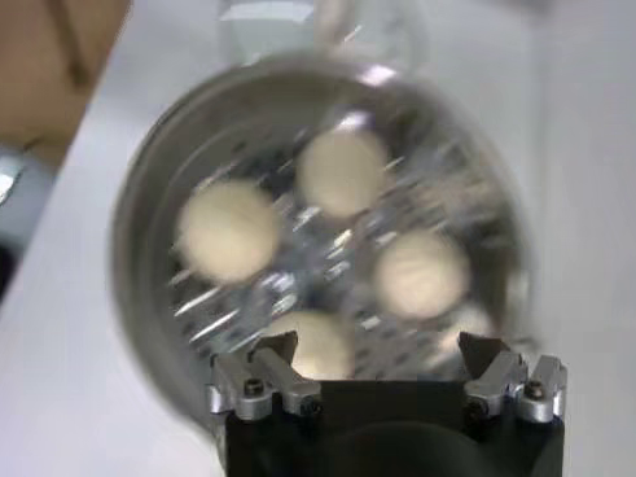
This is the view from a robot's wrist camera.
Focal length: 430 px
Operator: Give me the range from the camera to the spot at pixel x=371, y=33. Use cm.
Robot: 60.3 centimeters
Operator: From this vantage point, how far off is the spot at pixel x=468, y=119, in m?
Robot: 0.601 meters
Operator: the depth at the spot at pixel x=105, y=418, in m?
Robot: 0.433 meters
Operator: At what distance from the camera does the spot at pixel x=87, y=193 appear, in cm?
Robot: 48.9 centimeters
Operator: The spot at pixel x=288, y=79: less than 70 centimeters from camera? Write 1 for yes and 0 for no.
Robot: 1
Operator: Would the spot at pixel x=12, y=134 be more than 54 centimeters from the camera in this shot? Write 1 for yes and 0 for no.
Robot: 1
